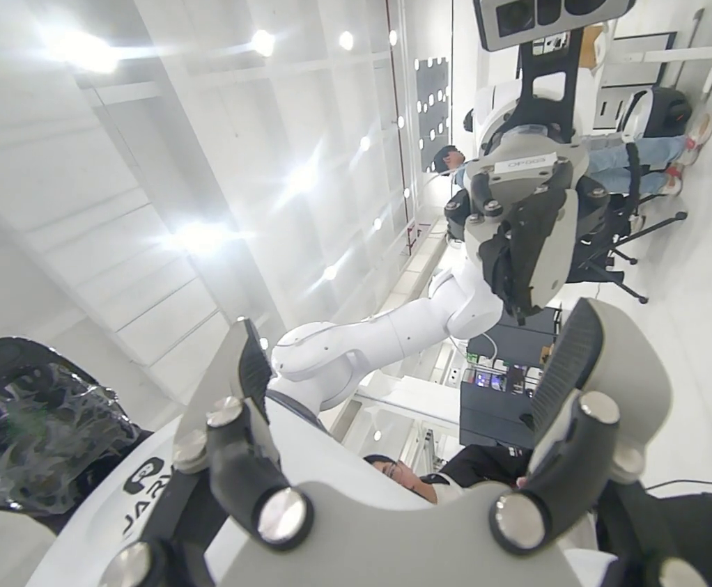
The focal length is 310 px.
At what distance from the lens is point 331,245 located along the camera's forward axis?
5598 millimetres

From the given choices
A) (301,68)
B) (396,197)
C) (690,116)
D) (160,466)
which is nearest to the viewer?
(160,466)

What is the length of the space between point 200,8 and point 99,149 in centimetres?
200.9

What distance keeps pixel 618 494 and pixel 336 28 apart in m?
6.516

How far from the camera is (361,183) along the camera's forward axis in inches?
231.66

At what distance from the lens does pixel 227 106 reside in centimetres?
422.8

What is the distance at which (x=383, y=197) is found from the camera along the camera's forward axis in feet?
20.695

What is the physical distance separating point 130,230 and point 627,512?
4842mm

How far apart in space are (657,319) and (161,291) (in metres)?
5.137

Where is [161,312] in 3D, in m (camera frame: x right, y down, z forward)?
(-2.395, 0.248, 4.398)

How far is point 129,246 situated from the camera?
4.092 metres

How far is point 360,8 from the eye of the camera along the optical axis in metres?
5.186

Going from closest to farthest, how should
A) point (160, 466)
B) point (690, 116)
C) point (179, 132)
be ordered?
point (160, 466) → point (690, 116) → point (179, 132)

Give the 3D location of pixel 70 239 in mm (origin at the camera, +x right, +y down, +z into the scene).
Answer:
(-2880, -556, 3757)

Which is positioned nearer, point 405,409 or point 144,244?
point 144,244

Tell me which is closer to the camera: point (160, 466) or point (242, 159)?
point (160, 466)

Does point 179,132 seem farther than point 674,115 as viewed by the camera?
Yes

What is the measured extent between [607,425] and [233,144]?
4.952 metres

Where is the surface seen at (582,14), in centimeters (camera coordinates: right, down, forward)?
(10.0, -12.3, 12.4)

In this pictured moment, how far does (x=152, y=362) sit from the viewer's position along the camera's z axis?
4.415 meters

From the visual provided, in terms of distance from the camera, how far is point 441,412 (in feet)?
16.245

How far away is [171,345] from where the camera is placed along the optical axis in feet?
14.882

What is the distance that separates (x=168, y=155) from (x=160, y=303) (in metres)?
1.821
